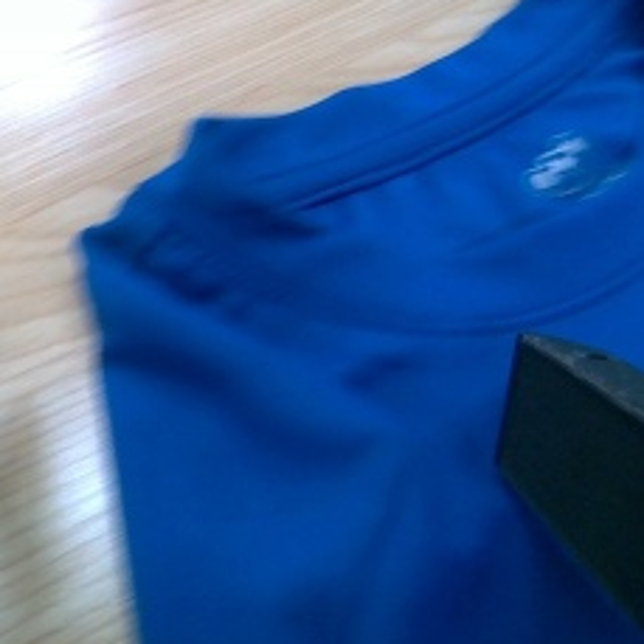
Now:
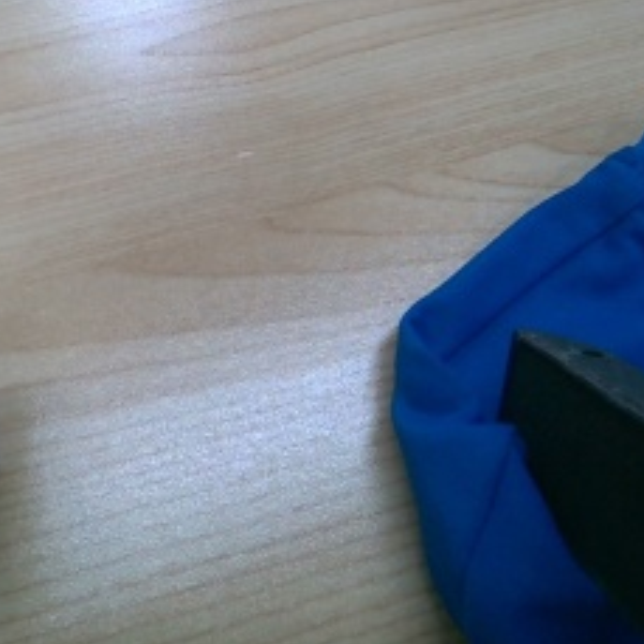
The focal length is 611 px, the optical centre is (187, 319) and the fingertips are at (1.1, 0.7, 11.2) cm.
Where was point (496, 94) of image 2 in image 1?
[70, 137]
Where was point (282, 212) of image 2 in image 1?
out of view
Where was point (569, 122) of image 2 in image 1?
[141, 154]
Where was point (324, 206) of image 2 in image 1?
out of view
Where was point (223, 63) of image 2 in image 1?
out of view
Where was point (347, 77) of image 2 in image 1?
out of view
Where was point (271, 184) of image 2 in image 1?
out of view
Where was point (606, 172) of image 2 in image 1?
[130, 211]
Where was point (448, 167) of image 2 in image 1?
[13, 227]
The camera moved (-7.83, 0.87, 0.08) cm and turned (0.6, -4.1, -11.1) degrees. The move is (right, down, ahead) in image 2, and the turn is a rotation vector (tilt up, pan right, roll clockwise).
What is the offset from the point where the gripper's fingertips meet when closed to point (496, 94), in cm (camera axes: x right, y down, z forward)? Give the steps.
In image 1: (70, 137)
Lens distortion: small
Without the rotation = (70, 137) rotated by (-0.6, 4.1, 11.1) degrees = (151, 131)
Parallax in x = 151 - 496 = -345 px
Pixels from centre = 151 - 187 = -36 px
Depth = (focal length * move right - pixels from centre * move ahead) / parallax = (611 * (-7.83) - (-36) * 0.08) / (-345) = (-4784.13 - (-2.88)) / (-345) = -4781.25 / (-345) = 13.9 cm
Right of the camera = (x - centre x) * depth / focal length = (496 - 187) * 13.9 / 611 = 7.0 cm
Down from the camera = (y - centre y) * depth / focal length = (94 - 319) * 13.9 / 611 = -5.1 cm
From the fingertips = (right, down, depth) - fingertips = (7.0, -5.1, 13.9) - (1.1, 0.7, 11.2) = (5.9, -5.8, 2.7) cm
Between the fingers? no
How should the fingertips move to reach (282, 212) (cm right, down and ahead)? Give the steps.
In image 1: out of view, so can't triangulate
Depth by eye ~ 12.3 cm
Right of the camera = (x - centre x) * depth / focal length = (282 - 187) * 12.3 / 611 = 1.9 cm
Down from the camera = (y - centre y) * depth / focal length = (212 - 319) * 12.3 / 611 = -2.2 cm
From the fingertips = (right, down, depth) - fingertips = (1.9, -2.2, 12.3) - (1.1, 0.7, 11.2) = (0.8, -2.9, 1.1) cm
Between the fingers? no
